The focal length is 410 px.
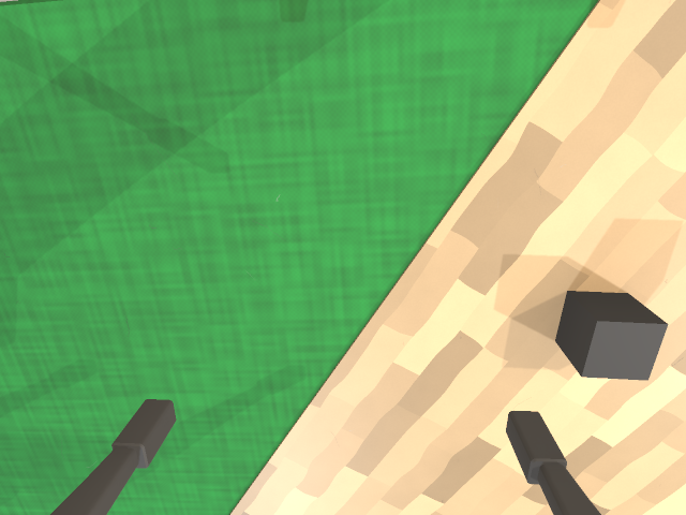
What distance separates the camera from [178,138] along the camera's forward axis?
19.6 cm

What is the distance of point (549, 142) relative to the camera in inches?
7.23

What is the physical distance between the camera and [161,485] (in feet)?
0.93

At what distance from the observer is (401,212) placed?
0.20m

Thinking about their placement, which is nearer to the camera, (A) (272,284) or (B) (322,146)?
(B) (322,146)

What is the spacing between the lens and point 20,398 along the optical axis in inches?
10.37

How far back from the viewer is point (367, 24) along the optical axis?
6.80 inches

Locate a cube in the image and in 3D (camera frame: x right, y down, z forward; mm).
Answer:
[609,335], at (119, 35, 184)

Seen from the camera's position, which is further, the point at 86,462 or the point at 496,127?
the point at 86,462

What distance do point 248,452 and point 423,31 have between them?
26.0 centimetres

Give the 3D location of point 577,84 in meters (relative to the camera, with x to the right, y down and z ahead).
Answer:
(0.100, -0.074, 0.174)

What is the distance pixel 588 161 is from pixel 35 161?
0.869ft

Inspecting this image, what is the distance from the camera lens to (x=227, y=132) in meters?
0.19

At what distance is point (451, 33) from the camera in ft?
0.56

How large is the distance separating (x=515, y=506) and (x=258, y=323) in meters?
0.21

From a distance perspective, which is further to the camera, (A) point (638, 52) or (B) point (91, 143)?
(B) point (91, 143)

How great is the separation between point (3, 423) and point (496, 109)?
35.4 centimetres

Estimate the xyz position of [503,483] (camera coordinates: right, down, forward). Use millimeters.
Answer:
(102, 143, 261)
